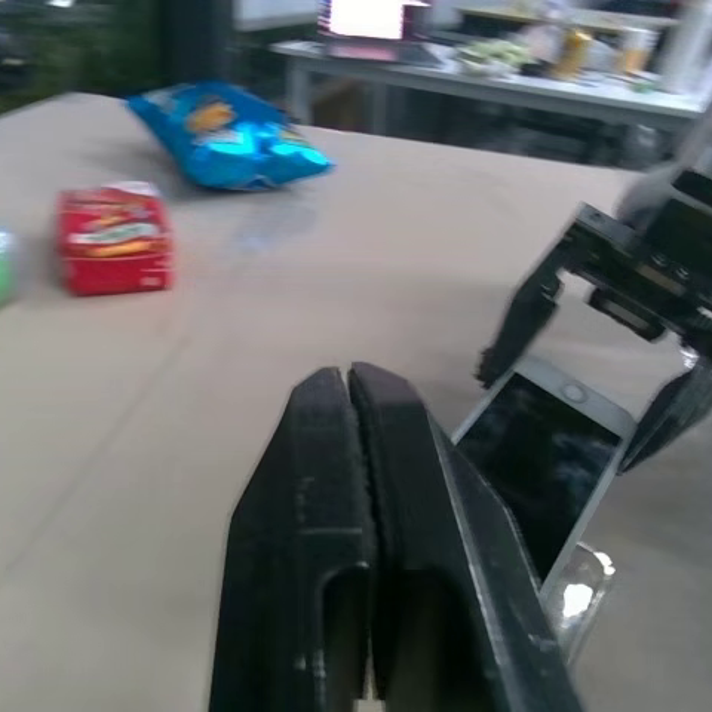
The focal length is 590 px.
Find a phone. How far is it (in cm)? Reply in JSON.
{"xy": [546, 438], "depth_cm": 22.1}
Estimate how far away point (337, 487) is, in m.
0.064
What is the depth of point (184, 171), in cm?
49.7
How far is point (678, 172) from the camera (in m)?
0.223
